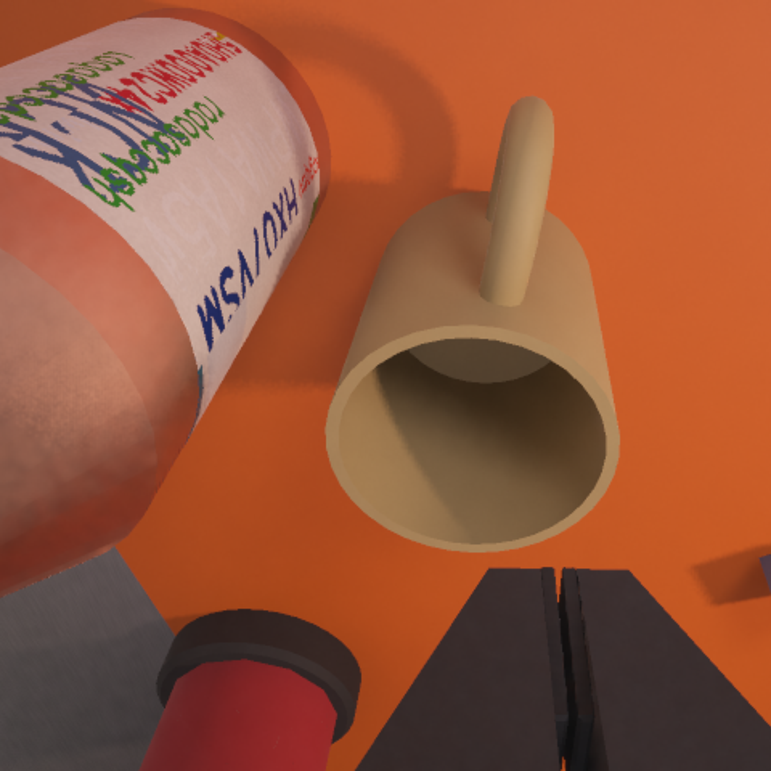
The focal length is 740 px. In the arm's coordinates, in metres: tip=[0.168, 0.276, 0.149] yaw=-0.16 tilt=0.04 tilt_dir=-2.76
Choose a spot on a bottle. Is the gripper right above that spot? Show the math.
Bottle: pixel (32, 309)
Spot straight below the gripper: (541, 352)
Error right in the picture ≈ -0.066 m
Error up in the picture ≈ 0.037 m
Picture right, in the arm's axes = (cos(yaw), sin(yaw)) = (cos(-0.16), sin(-0.16)) = (0.987, -0.159)
Picture up, in the arm's axes = (-sin(yaw), cos(yaw)) = (0.159, 0.987)
Move = error right · picture right + error up · picture up = -0.066 · (0.987, -0.159) + 0.037 · (0.159, 0.987) = (-0.059, 0.047) m
Target = tip + move = (0.168, 0.276) + (-0.059, 0.047) = (0.109, 0.323) m
Distance to move = √((-0.059)² + 0.047²) = 0.075 m
Lined up (within 0.02 m)? 0.075 ≥ 0.02, so no
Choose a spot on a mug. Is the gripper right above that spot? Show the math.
Mug: pixel (471, 402)
Spot straight below the gripper: (541, 352)
Error right in the picture ≈ -0.018 m
Error up in the picture ≈ -0.058 m
Picture right, in the arm's axes = (cos(yaw), sin(yaw)) = (cos(-0.16), sin(-0.16)) = (0.987, -0.159)
Picture up, in the arm's axes = (-sin(yaw), cos(yaw)) = (0.159, 0.987)
Move = error right · picture right + error up · picture up = -0.018 · (0.987, -0.159) + (-0.058) · (0.159, 0.987) = (-0.027, -0.054) m
Target = tip + move = (0.168, 0.276) + (-0.027, -0.054) = (0.141, 0.222) m
Distance to move = √((-0.027)² + (-0.054)²) = 0.060 m
Lined up (within 0.02 m)? 0.060 ≥ 0.02, so no
